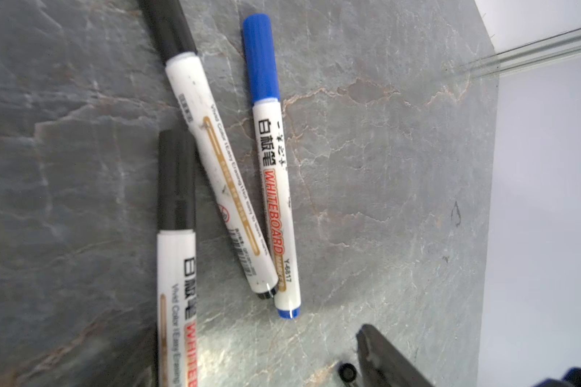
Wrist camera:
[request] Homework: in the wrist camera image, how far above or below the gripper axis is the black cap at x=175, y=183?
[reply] A correction of 5.3 centimeters up.
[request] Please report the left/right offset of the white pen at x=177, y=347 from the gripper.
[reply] 2.7 centimeters to the left.
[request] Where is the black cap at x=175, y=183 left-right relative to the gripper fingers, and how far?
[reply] 2.8 centimeters to the left to line up with the black cap at x=175, y=183.
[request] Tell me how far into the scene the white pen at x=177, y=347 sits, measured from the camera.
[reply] Roughly 8.8 centimeters.
